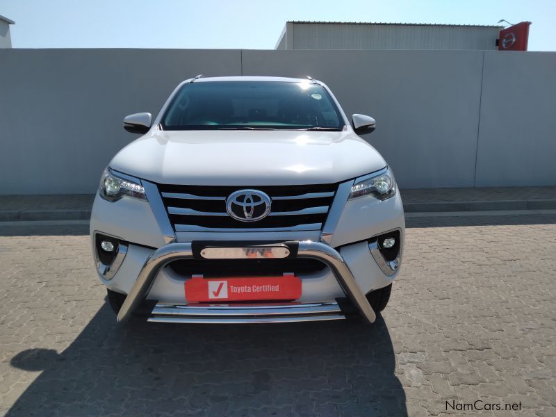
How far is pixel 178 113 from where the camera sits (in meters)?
3.88

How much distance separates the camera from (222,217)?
2.51m

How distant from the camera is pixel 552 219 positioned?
21.9 feet

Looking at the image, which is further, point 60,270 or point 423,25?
point 423,25

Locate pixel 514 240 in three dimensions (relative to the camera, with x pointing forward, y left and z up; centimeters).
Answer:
(559, -287, -39)

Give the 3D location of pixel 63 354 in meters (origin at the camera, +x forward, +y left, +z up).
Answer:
(2.89, 1.34, -0.91)

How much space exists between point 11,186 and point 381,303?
751 cm

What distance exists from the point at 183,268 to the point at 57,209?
5.23 metres

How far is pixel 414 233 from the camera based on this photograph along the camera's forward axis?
5922 millimetres

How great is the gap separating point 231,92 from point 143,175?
1.78 meters

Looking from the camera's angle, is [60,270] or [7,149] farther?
[7,149]

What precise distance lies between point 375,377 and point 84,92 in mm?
7256

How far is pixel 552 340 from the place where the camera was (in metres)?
3.09

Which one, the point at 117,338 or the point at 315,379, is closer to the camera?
the point at 315,379

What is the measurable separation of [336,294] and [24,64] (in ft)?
25.2

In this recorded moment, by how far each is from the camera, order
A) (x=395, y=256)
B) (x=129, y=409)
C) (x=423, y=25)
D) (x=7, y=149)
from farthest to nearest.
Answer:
(x=423, y=25), (x=7, y=149), (x=395, y=256), (x=129, y=409)

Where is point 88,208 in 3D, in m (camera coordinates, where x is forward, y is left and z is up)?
(6.93, 2.84, -0.01)

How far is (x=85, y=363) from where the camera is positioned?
278cm

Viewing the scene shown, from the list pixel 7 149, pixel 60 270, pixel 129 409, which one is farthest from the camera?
pixel 7 149

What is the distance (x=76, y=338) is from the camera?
311cm

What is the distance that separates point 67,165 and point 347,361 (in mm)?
6932

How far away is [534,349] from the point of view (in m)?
2.96

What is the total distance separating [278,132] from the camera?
11.1 ft
